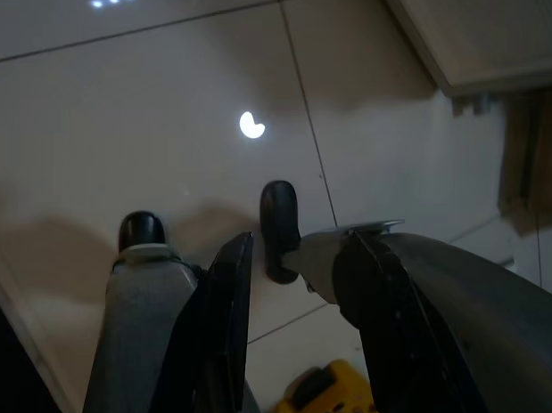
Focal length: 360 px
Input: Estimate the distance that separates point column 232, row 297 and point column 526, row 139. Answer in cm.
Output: They're about 102.6 centimetres apart.
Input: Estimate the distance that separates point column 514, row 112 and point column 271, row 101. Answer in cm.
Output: They're about 61.8 centimetres apart.
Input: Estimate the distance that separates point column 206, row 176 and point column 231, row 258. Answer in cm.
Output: They're about 52.8 centimetres apart.
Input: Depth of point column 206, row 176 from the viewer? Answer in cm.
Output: It's 60.5 centimetres away.
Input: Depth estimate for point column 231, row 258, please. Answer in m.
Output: Around 0.091 metres.
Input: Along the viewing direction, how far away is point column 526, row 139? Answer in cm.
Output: Around 87.6 centimetres.
